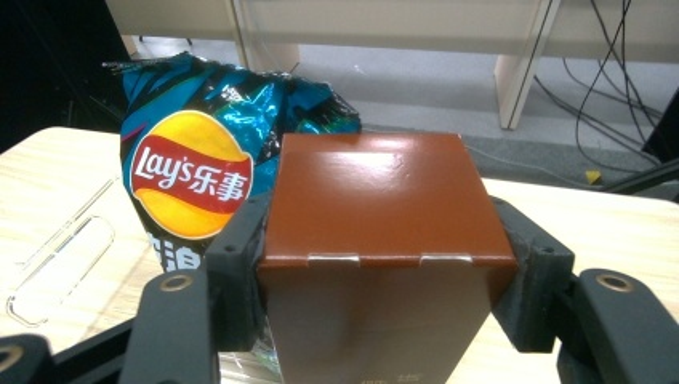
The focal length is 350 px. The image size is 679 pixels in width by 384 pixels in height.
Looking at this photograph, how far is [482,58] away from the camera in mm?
2065

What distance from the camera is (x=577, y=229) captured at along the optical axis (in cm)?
31.6

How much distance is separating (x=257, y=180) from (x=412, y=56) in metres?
2.19

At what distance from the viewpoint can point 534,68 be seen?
1.33 meters

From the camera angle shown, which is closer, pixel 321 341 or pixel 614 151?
pixel 321 341

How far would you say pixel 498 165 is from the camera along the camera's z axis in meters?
1.38

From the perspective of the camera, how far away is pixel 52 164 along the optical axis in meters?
0.43

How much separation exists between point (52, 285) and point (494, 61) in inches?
88.80

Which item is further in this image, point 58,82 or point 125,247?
point 58,82

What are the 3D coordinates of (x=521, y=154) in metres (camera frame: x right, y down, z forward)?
(0.745, -0.162, 1.415)

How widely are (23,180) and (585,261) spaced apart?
1.966 ft

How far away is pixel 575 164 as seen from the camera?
1.35 m

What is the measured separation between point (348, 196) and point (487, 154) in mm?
1483

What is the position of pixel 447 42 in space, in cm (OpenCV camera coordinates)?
(42.6, -59.5, 135.8)

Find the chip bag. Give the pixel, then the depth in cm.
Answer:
[192,160], 15.3 cm

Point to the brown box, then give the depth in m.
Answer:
[377, 199], 0.086 m

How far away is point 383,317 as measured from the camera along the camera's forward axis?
0.08 m

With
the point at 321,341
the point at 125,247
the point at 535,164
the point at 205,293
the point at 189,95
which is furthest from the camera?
the point at 535,164

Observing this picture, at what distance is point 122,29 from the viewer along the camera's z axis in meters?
1.60
